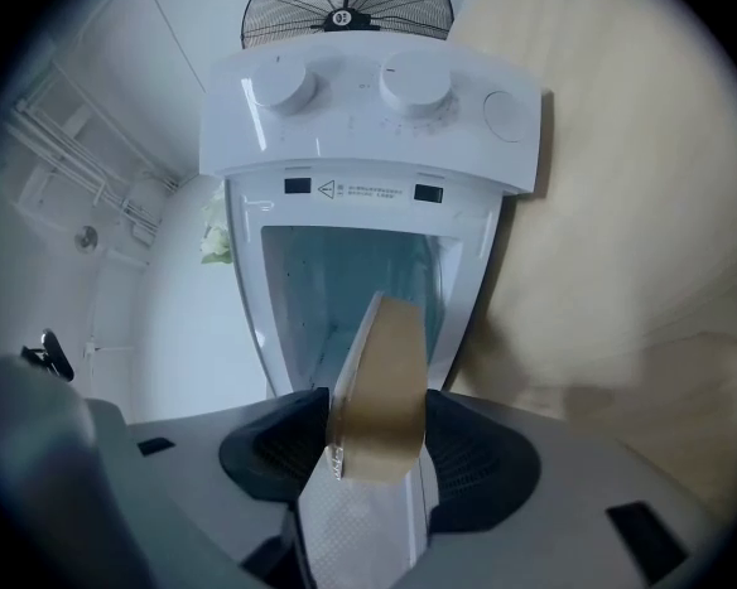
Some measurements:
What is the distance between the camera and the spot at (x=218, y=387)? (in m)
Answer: 0.996 m
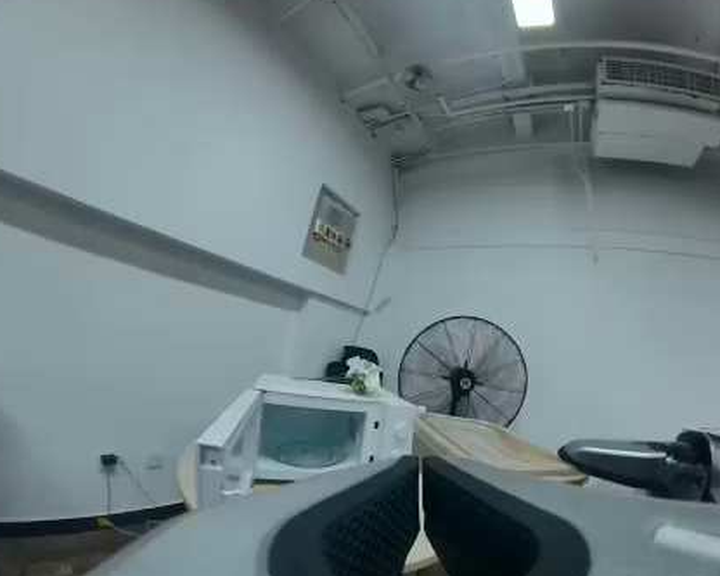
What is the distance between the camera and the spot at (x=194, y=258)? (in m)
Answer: 1.339 m
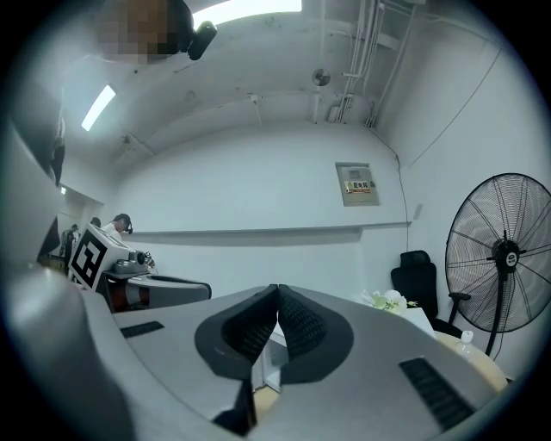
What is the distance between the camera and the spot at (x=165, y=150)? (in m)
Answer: 1.822 m
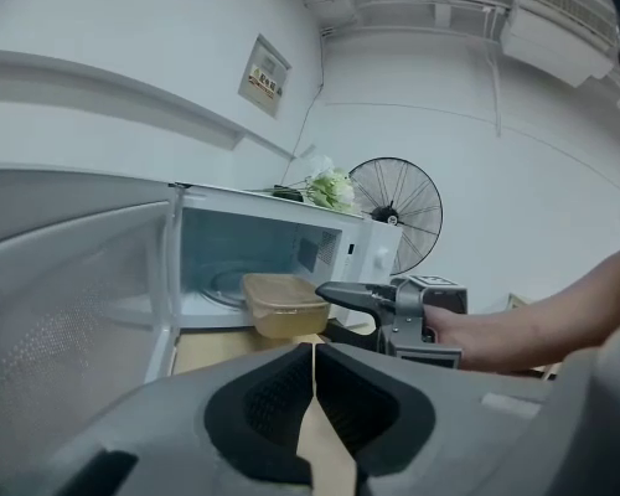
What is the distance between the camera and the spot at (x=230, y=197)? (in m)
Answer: 0.257 m
